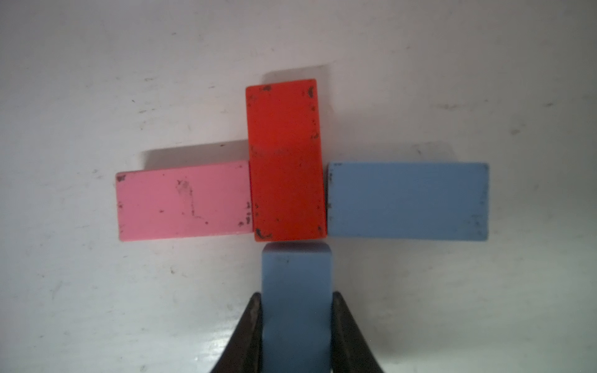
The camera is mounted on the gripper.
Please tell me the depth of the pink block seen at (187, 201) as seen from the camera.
8.8 cm.
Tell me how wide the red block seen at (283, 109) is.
2.9 cm.
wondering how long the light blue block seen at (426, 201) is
5.9 cm.
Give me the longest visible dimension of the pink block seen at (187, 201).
5.8 cm.
